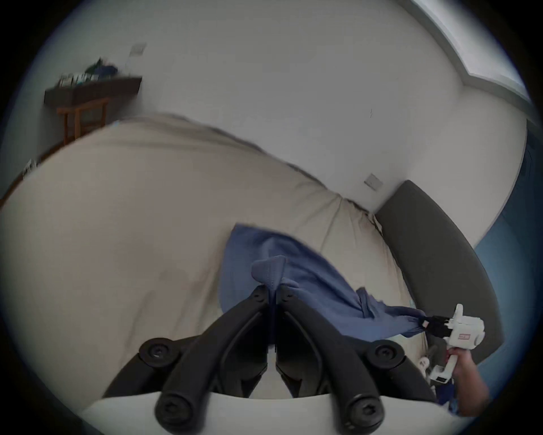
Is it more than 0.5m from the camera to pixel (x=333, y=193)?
yes
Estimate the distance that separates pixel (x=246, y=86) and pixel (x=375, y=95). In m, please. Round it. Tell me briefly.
It comes to 0.84m.
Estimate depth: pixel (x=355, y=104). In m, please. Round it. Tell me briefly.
0.78m.
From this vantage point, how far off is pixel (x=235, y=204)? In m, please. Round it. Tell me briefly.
0.51m, roughly.
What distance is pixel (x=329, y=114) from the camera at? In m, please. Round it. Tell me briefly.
Depth: 0.85m.
